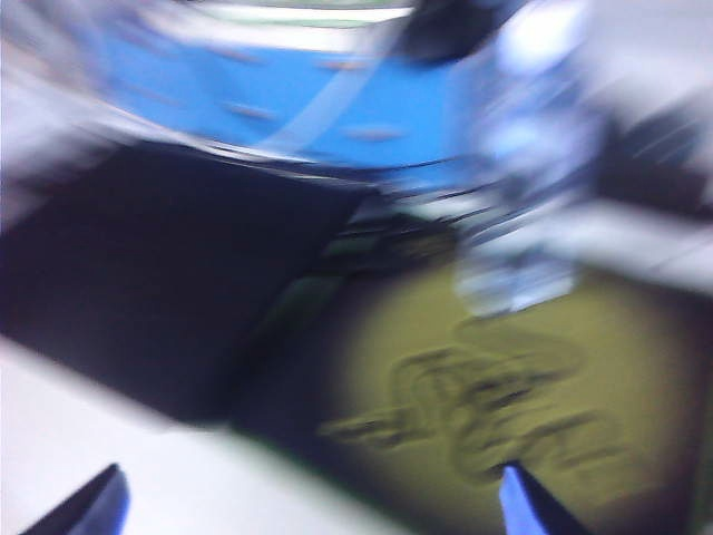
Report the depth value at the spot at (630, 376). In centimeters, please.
30.6 cm
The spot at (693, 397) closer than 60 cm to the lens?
yes
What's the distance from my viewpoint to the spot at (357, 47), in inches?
17.2 in
